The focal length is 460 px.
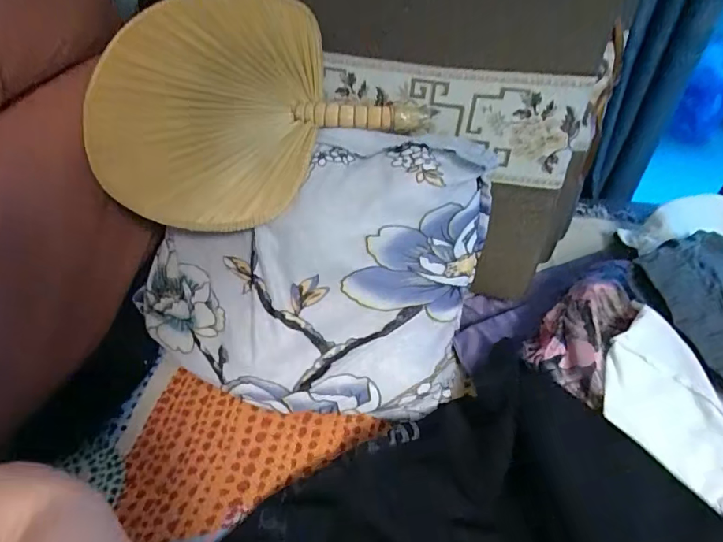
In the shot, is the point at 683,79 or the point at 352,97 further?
the point at 683,79

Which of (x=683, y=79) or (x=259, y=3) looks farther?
(x=683, y=79)

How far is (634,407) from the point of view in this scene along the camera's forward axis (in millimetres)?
437

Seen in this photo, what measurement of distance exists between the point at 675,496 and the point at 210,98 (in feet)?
1.978

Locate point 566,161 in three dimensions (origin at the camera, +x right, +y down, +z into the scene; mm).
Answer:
(228, -122, 534)

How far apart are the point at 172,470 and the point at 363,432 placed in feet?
0.665

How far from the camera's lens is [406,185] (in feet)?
1.525

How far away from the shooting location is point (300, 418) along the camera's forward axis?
50.5 centimetres

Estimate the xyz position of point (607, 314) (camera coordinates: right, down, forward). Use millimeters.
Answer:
(258, 46, 507)

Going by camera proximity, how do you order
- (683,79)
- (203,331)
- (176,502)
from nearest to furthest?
(176,502)
(203,331)
(683,79)

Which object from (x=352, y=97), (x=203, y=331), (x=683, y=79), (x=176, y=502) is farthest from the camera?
(x=683, y=79)

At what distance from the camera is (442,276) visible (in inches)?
19.72

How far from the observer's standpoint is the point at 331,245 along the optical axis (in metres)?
0.479

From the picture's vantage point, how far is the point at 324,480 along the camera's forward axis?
440mm

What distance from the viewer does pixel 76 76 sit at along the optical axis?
0.535 m

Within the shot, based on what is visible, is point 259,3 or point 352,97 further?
point 352,97

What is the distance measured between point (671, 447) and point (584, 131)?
0.335 meters

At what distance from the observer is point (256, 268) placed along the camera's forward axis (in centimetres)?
49.7

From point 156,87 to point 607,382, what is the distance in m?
0.577

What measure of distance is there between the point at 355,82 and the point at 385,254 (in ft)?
0.732

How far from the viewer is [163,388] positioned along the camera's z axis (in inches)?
21.03

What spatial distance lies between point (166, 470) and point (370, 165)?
383 mm

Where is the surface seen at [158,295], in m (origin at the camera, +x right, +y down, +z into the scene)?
(-0.243, 0.029, 0.537)
